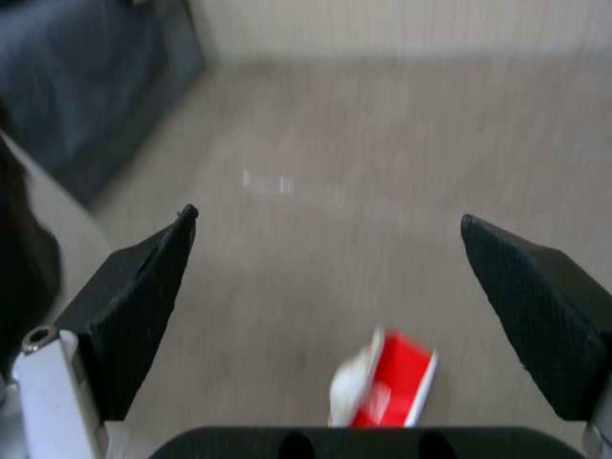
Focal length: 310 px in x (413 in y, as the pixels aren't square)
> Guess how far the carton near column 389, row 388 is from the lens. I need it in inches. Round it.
About 14 in from the camera.
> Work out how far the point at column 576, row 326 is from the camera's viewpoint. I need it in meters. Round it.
It's 0.07 m away.
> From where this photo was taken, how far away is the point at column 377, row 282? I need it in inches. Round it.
Somewhere near 19 in.
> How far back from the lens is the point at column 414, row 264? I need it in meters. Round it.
0.48 m from the camera.
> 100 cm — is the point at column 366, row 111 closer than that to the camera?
Yes
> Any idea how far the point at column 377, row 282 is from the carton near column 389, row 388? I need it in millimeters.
~139 mm
